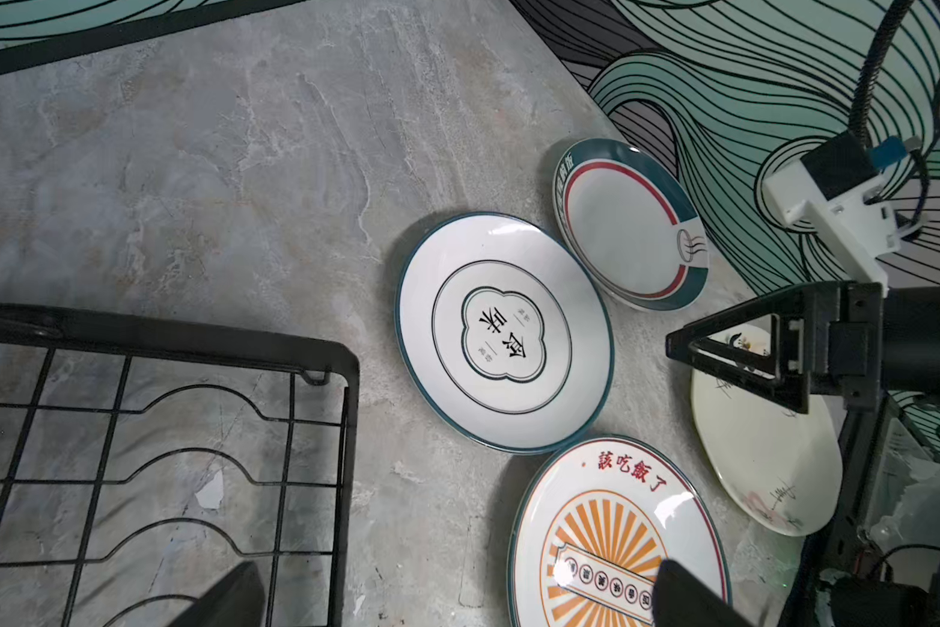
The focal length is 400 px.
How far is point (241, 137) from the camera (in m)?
0.326
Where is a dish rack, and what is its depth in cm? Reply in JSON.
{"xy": [115, 454], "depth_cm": 23.0}
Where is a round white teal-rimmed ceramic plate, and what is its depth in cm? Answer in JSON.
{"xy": [631, 226], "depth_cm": 44.9}
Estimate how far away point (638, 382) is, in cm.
39.4
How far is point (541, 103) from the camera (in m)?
0.468
